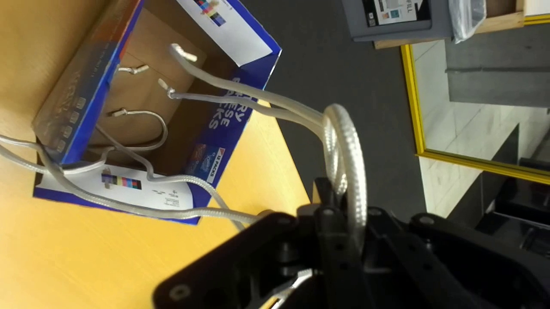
Looking through the camera, the spot at [441, 20] is about 6 feet away.
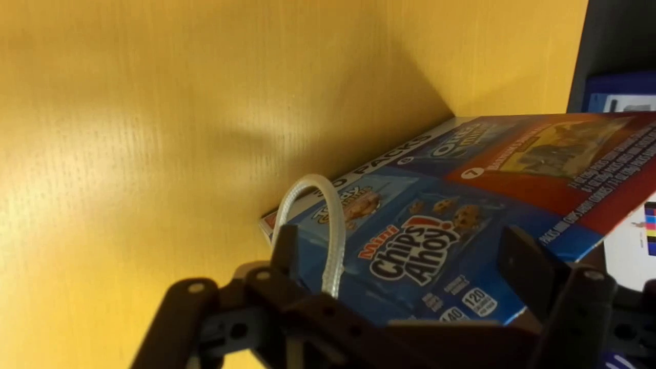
Looking through the camera, the spot at [37, 243] is about 1 foot away.
